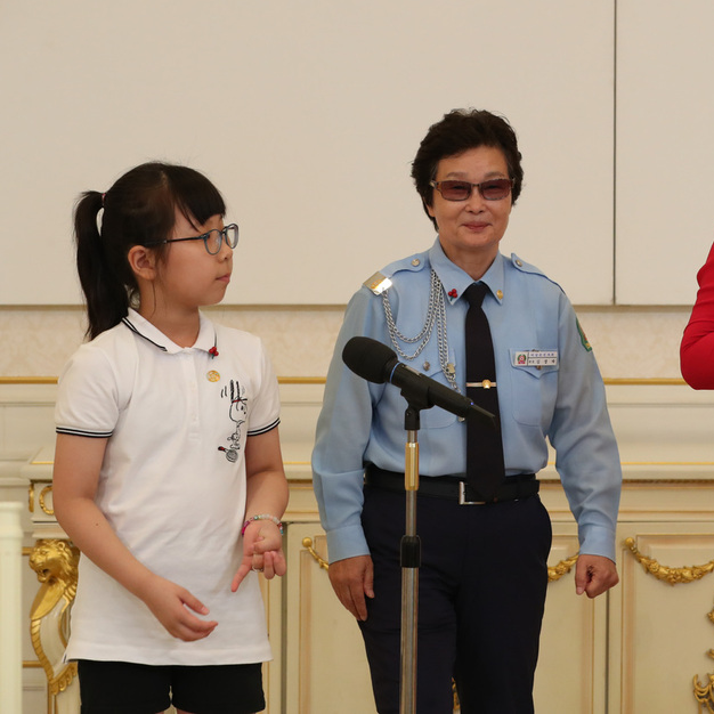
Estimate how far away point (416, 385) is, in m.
3.982
